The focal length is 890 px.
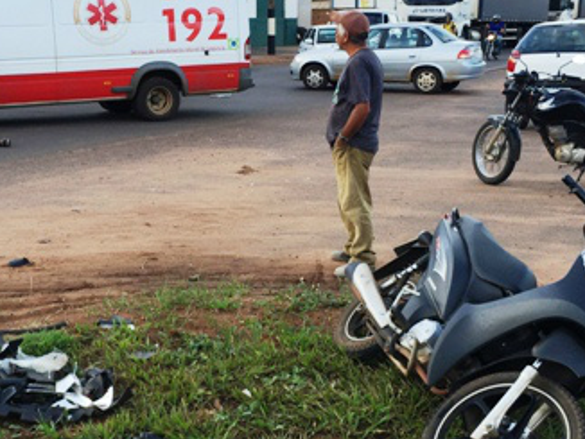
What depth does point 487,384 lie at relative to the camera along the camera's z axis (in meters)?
3.26

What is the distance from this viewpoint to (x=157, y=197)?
8.85 metres

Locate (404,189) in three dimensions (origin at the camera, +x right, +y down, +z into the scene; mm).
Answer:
(1161, -319, 9392)

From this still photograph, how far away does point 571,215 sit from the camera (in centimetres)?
824

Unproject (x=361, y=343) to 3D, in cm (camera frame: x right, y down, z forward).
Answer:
(33, 60, 437)

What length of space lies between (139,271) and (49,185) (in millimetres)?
3736

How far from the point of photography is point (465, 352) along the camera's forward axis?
11.1 feet

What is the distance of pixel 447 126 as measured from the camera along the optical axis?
48.5 ft

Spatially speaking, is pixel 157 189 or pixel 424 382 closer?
pixel 424 382

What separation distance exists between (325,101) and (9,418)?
15613mm

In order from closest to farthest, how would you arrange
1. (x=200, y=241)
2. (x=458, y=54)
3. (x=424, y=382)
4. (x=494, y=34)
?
(x=424, y=382) → (x=200, y=241) → (x=458, y=54) → (x=494, y=34)

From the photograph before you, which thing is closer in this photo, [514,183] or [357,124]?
[357,124]

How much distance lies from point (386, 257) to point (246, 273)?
1.14 metres

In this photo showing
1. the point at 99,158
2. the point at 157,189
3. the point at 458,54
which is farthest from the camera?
the point at 458,54

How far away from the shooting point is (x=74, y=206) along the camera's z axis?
329 inches

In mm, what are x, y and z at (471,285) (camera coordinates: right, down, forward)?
(752, 282, 3839)

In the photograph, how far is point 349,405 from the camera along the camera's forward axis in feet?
12.8

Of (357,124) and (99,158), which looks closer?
(357,124)

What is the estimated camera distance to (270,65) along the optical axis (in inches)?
1345

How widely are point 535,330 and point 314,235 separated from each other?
4030 millimetres

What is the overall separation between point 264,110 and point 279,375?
13260 millimetres

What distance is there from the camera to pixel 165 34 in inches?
581

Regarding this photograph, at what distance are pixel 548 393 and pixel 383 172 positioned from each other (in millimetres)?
7256
